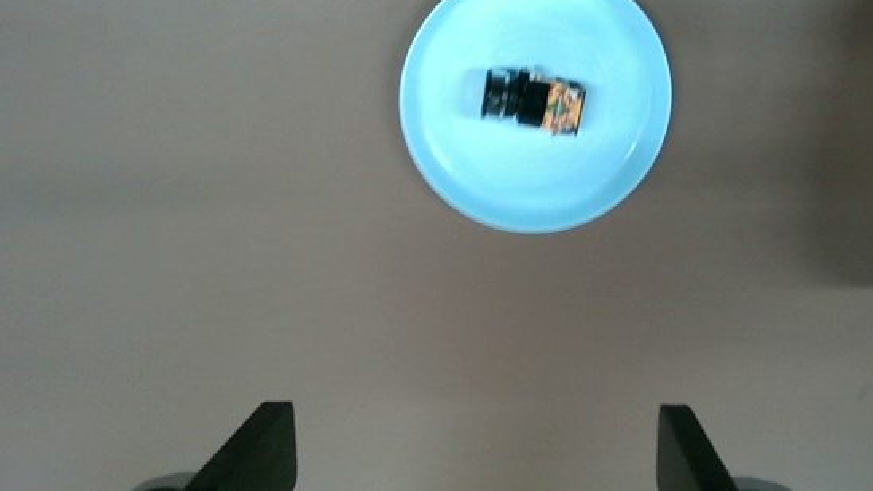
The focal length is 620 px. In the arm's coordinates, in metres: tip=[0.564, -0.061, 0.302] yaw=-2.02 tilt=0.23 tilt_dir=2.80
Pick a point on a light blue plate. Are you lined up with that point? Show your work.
Light blue plate: at (561, 21)
Going straight down, the gripper lands at: (488, 159)
Error right in the image ~ 0.051 m
Error up in the image ~ 0.096 m
Image right, in the arm's axes = (cos(yaw), sin(yaw)) = (cos(-2.02), sin(-2.02)) = (-0.434, -0.901)
Image up, in the arm's axes = (-sin(yaw), cos(yaw)) = (0.901, -0.434)
Move = error right * image right + error up * image up = 0.051 * (-0.434, -0.901) + 0.096 * (0.901, -0.434) = (0.064, -0.088) m
New position = tip + move = (0.564, -0.061) + (0.064, -0.088) = (0.628, -0.149) m
Distance to move = sqrt(0.064**2 + (-0.088)**2) = 0.109 m
Lined up (within 0.02 m)? 0.109 >= 0.02, so no
